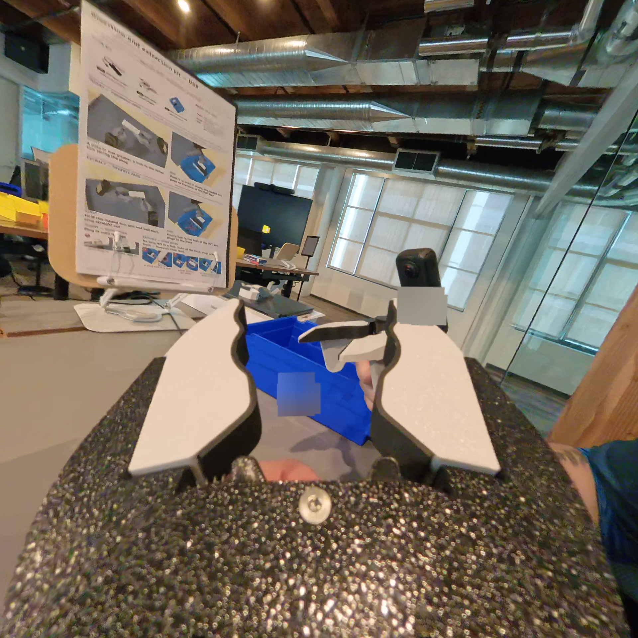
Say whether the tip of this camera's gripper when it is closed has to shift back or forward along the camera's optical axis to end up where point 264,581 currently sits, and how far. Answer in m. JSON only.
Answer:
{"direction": "back", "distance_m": 0.103}

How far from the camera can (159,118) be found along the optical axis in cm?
52.8

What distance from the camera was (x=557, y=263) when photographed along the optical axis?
401.4 cm

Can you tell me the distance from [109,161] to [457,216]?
17.924 feet

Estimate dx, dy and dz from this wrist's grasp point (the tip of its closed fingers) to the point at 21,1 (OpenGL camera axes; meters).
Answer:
(-4.138, 4.406, -3.580)

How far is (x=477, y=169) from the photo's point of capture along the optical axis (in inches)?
154.55

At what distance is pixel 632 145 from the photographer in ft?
8.179

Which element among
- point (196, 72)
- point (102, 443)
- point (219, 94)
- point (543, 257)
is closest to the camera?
point (102, 443)

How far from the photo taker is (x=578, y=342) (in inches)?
158.01

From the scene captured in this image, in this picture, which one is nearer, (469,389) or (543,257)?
(469,389)

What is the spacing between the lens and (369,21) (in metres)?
2.773

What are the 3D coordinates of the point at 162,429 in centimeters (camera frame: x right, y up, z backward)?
(-3.8, -2.7, -6.6)

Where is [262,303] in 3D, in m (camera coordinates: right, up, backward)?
(-0.163, 0.046, -0.776)

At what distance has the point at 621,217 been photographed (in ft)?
12.155

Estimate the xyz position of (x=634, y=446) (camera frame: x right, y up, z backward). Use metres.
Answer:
(0.395, -0.159, -0.335)

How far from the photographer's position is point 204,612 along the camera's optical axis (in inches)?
1.48

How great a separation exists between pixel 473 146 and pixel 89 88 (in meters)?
4.577

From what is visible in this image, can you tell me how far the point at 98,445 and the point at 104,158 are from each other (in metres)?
0.609

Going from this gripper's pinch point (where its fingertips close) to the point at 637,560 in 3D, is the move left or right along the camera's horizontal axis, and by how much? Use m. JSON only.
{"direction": "right", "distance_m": 0.417}

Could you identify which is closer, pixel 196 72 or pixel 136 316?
pixel 136 316

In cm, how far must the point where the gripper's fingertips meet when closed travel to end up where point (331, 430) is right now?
36.1

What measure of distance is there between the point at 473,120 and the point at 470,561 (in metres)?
3.818

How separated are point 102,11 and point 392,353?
0.741m

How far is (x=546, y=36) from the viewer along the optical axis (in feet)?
6.040

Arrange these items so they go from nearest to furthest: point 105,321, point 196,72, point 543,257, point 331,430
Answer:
point 331,430
point 105,321
point 196,72
point 543,257
